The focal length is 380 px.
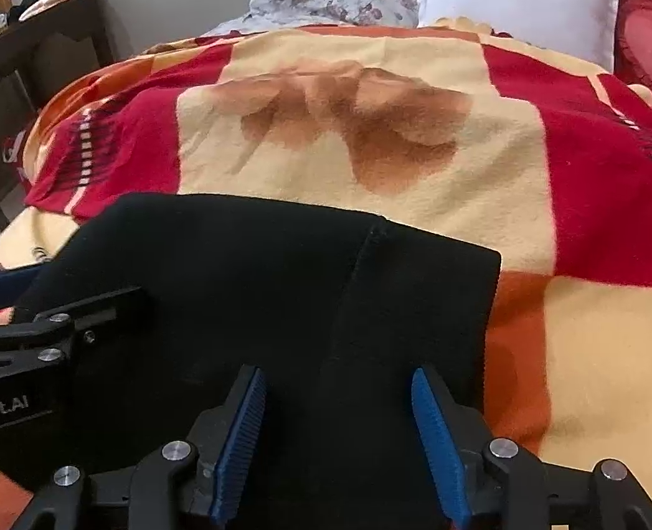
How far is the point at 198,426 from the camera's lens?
0.284ft

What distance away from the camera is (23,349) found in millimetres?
88

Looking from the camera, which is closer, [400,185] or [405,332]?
[405,332]

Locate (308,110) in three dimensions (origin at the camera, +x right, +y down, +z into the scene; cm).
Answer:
(-1.1, -9.6, 22.6)

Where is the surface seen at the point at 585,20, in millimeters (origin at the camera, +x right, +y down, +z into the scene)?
(447, -434, 454)

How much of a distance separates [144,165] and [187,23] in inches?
49.70

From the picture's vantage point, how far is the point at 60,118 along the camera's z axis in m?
0.449

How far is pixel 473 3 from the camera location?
50.7cm

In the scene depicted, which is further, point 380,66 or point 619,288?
point 380,66

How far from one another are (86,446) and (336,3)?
2.838 feet

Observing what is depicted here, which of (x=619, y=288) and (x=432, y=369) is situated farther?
(x=619, y=288)

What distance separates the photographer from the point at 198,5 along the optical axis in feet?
3.593

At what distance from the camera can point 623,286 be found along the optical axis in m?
0.164

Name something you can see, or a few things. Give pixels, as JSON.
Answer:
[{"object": "dark table", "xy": [5, 50]}]

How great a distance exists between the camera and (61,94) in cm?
47.8

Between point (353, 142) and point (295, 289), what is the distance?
0.386 ft

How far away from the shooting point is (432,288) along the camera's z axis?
0.419 feet

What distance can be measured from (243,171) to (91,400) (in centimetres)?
17.1
